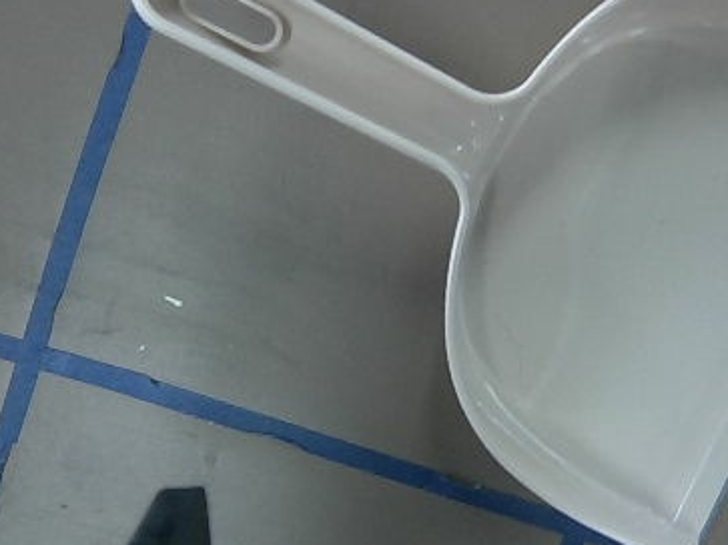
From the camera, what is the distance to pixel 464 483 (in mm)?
396

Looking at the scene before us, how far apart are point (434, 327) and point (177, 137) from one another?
5.11 inches

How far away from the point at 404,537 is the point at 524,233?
13.9 cm

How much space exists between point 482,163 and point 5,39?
19.4 cm

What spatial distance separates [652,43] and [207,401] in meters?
0.234

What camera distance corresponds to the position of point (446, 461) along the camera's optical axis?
395 mm

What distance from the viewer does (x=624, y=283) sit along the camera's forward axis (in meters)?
0.384

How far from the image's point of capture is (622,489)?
1.264 ft

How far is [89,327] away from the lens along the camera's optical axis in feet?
1.275

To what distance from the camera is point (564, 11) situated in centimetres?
37.6

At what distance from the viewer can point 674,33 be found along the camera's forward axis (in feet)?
1.218

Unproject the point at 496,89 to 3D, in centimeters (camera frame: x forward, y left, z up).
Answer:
(37.9, -5.4, 7.5)

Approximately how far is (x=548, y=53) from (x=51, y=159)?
0.205 m

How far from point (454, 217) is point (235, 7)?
0.393ft

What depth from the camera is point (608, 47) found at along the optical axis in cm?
37.4

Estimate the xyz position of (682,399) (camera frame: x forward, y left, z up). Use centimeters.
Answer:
(38.7, -13.4, -5.4)

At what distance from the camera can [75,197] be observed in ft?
1.257

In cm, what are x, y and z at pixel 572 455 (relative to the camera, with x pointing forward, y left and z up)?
(38.5, -8.6, -7.6)
